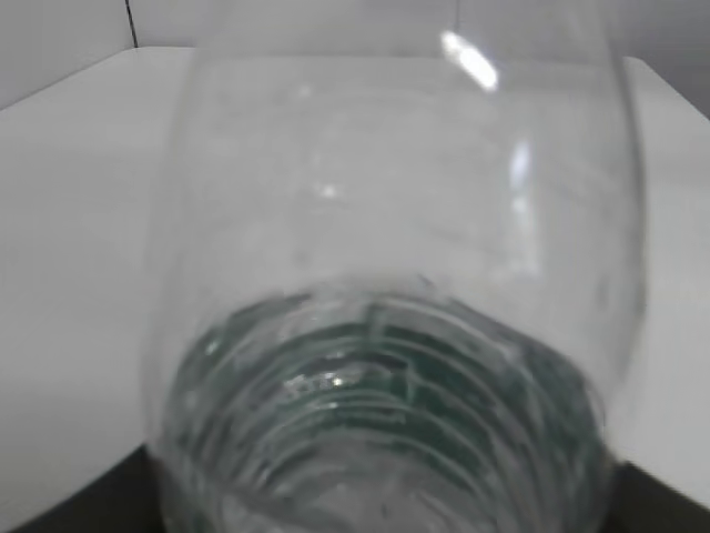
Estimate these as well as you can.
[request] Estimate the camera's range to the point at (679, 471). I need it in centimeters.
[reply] 17.8 cm.
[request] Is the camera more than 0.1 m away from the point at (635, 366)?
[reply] Yes.
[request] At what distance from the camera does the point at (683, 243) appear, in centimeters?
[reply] 28.7 cm.
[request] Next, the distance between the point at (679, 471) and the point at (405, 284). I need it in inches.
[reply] 4.8 in.
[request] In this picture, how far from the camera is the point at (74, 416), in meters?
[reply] 0.196 m.
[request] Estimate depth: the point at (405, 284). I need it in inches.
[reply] 9.8 in.
